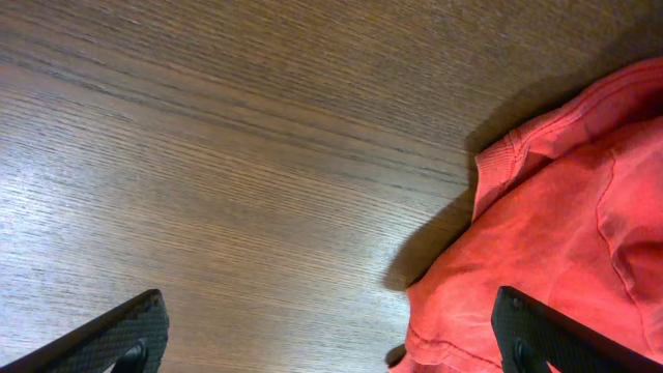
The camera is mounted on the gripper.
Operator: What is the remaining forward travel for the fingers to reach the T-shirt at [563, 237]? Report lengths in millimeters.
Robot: 77mm
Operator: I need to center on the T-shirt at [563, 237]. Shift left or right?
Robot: right
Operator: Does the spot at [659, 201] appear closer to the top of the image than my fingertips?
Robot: yes
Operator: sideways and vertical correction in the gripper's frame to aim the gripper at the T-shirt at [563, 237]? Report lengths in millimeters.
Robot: 123mm right; 30mm down
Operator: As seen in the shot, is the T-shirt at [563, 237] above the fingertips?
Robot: yes
